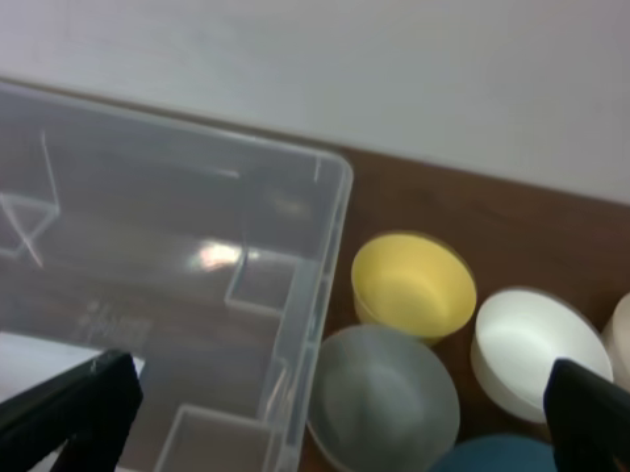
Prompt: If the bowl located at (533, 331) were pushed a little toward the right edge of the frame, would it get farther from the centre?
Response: yes

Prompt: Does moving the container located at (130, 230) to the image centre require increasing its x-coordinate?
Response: yes

